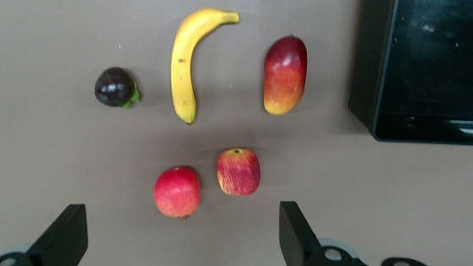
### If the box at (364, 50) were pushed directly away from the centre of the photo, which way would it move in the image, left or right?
Right.

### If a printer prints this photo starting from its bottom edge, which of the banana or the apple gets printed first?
The apple.

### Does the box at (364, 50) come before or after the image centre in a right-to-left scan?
Before.

